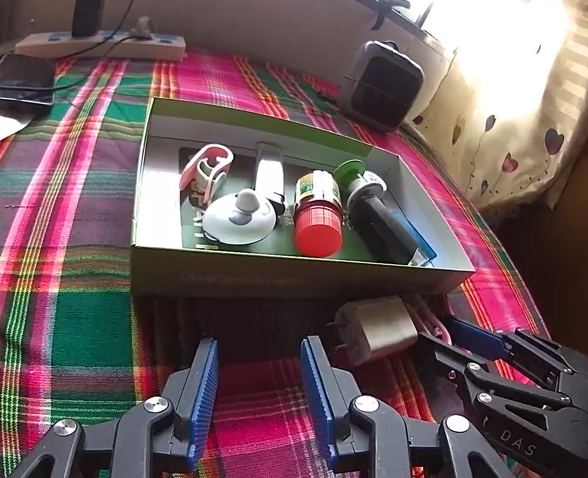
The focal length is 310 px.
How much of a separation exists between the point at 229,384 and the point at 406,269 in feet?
0.387

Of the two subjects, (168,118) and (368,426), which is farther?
(168,118)

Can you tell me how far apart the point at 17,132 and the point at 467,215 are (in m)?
0.542

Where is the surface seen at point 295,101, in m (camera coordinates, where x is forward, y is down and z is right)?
(0.393, -0.188, 0.007)

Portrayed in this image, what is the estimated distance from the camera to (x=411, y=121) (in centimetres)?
64.4

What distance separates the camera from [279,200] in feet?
0.670

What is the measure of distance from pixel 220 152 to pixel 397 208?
0.596ft

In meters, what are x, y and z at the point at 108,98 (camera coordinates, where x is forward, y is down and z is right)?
(0.228, -0.137, -0.167)

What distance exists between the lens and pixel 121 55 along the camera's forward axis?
31.9cm

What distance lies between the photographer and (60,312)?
0.105 meters

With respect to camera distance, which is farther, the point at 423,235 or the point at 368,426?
the point at 423,235

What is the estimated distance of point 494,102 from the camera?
1.748 ft

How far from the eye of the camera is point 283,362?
0.140 metres

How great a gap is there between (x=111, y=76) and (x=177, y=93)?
9.4 cm

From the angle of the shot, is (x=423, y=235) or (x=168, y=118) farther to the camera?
(x=423, y=235)

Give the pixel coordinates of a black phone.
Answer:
[19,84]

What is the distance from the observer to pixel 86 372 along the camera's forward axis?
0.096m

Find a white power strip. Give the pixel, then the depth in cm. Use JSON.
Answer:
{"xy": [104, 47], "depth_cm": 29.9}

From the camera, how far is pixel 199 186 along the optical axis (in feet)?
0.619
